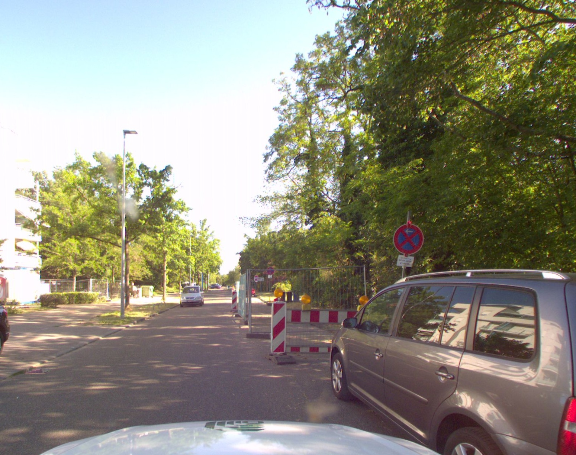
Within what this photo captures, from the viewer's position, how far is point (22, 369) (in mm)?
5778

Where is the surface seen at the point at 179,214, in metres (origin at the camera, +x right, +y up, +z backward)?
(-10.51, 1.28, -33.58)

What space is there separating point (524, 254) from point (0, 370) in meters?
10.1

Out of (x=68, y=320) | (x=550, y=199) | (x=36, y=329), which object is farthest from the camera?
(x=68, y=320)

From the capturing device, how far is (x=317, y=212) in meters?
21.5

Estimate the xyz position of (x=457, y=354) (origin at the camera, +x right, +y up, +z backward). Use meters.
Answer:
(1.13, -0.87, -2.59)

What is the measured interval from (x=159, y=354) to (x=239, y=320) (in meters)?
7.71

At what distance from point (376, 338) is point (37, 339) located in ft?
31.6

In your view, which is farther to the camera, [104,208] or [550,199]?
[104,208]

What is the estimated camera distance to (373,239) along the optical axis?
13028mm

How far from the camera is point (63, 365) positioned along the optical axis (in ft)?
20.6

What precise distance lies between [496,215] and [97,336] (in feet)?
34.8

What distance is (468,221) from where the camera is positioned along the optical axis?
8721 millimetres

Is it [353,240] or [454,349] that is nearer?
[454,349]

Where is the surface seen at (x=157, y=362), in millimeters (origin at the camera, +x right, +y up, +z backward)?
(-2636, -2637, -6616)

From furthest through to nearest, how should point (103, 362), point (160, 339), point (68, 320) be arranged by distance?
point (68, 320)
point (160, 339)
point (103, 362)

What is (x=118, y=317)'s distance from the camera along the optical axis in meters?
15.6

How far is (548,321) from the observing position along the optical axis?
83.2 inches

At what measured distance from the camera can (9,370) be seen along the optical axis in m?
5.63

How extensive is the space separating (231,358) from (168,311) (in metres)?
15.9

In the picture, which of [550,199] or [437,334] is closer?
[437,334]

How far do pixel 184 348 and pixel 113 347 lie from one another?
189cm

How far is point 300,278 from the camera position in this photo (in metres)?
25.4
